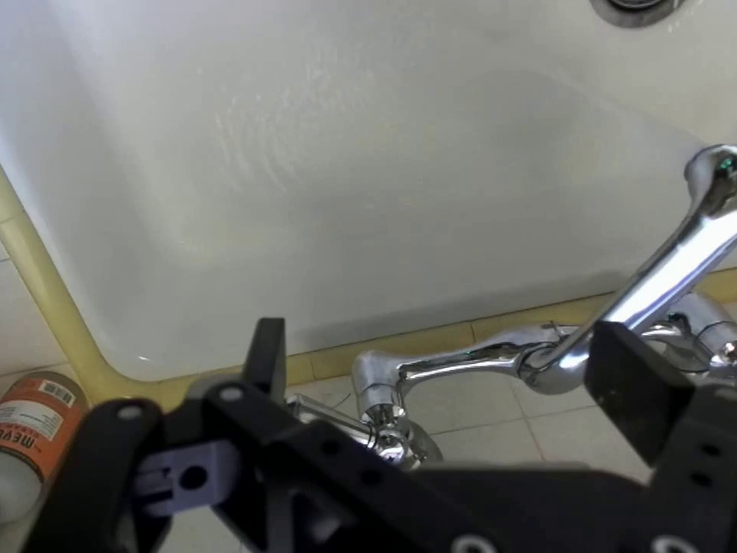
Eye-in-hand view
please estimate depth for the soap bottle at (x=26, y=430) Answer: 432 mm
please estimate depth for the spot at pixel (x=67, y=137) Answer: 494 mm
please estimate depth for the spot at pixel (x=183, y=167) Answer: 593 mm
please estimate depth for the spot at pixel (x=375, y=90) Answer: 578 mm
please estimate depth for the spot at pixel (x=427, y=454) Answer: 394 mm
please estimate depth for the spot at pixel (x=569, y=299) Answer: 531 mm
